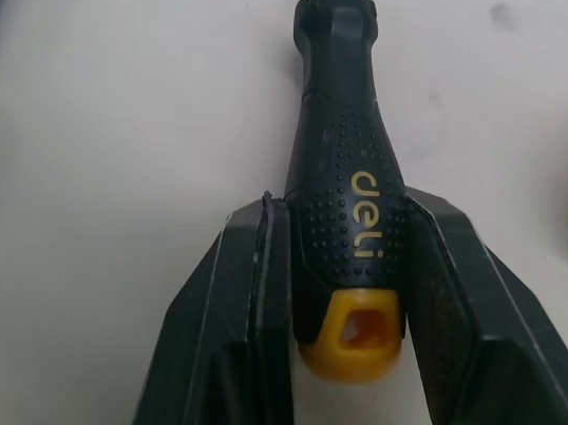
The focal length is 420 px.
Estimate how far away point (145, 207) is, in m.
0.103
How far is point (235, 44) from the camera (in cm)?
11.6
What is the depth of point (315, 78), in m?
0.094
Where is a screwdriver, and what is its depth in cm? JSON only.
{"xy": [346, 192], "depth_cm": 8.0}
